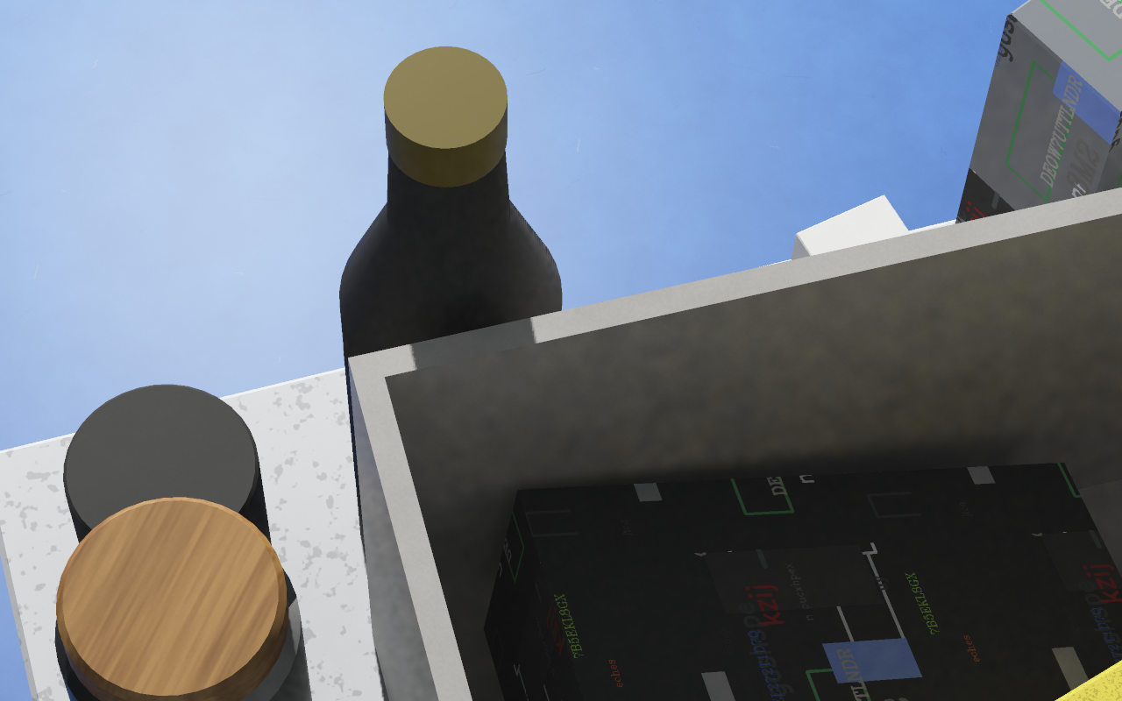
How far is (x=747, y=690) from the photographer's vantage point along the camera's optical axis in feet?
2.56

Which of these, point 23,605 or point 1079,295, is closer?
point 1079,295

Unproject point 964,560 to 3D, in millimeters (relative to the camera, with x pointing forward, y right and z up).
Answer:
(830, 113, -59)

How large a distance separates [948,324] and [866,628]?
85 mm

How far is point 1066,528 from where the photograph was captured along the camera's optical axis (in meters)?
0.85

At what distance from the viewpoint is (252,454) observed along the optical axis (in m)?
0.86

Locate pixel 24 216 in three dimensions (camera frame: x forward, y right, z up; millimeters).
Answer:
(1934, -349, 87)

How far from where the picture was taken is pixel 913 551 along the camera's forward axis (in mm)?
829

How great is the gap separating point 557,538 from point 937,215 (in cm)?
117.5

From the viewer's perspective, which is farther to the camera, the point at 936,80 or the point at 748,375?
the point at 936,80

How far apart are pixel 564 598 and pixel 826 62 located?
1.26 metres

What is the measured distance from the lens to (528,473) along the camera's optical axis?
817 millimetres

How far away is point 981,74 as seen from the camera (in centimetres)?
200.5

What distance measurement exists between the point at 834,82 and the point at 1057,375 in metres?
1.16

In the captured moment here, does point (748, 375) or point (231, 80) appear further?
point (231, 80)

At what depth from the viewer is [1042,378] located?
2.791ft

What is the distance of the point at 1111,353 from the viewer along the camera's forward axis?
849mm

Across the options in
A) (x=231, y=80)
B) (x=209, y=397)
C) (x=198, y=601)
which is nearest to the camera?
(x=198, y=601)

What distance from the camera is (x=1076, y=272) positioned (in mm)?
800

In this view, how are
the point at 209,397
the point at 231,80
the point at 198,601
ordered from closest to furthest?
the point at 198,601, the point at 209,397, the point at 231,80

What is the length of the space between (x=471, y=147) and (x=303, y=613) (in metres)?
0.24

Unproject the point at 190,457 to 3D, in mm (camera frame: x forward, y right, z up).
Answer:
(855, -106, -31)

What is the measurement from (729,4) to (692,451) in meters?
1.23
